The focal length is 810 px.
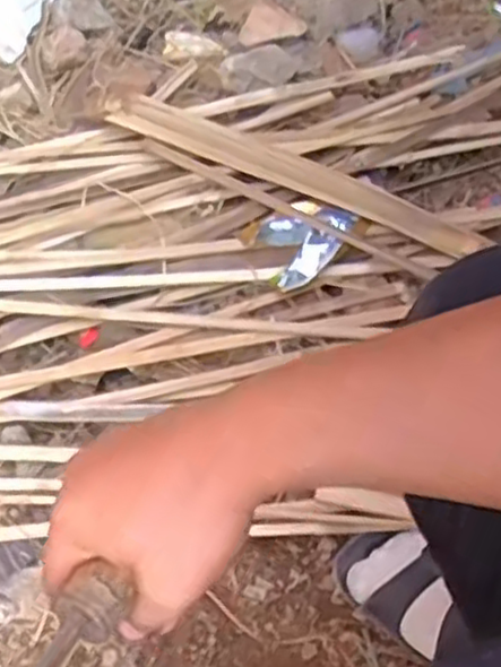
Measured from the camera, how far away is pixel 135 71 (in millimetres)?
1081

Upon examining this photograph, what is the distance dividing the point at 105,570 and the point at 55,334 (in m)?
0.54

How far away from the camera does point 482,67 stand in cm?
102.2

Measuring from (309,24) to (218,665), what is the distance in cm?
78.4

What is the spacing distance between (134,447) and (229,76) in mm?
741

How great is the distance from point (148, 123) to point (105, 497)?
641mm

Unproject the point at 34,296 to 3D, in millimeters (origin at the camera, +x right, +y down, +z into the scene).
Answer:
(-226, -39, 861)

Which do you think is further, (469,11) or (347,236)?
(469,11)

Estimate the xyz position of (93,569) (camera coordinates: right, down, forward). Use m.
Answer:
(-0.070, 0.105, 0.374)

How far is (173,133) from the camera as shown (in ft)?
3.03

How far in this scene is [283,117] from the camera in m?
1.02

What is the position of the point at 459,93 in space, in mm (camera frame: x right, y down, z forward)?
(268, -308, 1013)

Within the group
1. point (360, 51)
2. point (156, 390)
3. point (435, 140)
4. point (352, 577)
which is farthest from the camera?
point (360, 51)

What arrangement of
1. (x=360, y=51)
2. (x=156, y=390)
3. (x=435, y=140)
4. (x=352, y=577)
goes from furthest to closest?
1. (x=360, y=51)
2. (x=435, y=140)
3. (x=156, y=390)
4. (x=352, y=577)

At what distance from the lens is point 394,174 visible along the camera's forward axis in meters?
0.97

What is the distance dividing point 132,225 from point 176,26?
1.237 ft

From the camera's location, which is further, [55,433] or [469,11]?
[469,11]

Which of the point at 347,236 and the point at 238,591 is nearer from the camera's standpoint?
the point at 238,591

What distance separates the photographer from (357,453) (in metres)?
0.34

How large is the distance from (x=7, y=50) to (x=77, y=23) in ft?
0.33

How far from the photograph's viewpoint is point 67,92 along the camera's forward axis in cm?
106.4

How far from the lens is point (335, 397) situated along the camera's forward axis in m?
0.35

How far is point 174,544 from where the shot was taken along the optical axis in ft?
1.20
